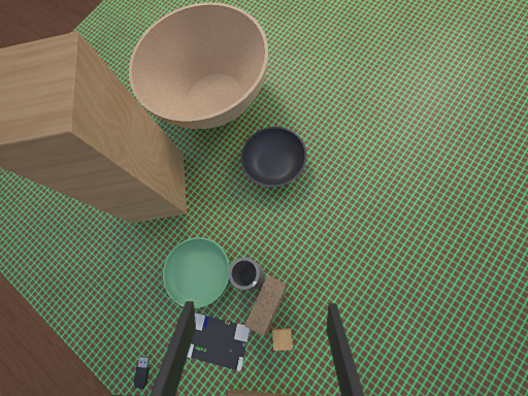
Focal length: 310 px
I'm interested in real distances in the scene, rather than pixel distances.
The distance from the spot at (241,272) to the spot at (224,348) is 10 cm.
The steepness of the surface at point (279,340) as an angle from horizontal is 0°.
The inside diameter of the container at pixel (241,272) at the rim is 3 cm.
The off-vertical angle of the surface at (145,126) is 0°.
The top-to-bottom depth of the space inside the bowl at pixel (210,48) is 9 cm.
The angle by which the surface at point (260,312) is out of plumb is 90°.
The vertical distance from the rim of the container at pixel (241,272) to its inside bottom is 5 cm.
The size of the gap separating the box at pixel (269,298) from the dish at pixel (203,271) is 5 cm.
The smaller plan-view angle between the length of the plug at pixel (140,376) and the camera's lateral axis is 86°.
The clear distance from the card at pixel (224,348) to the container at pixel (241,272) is 4 cm.
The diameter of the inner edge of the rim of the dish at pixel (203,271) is 9 cm.
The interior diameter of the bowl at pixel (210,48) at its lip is 19 cm.
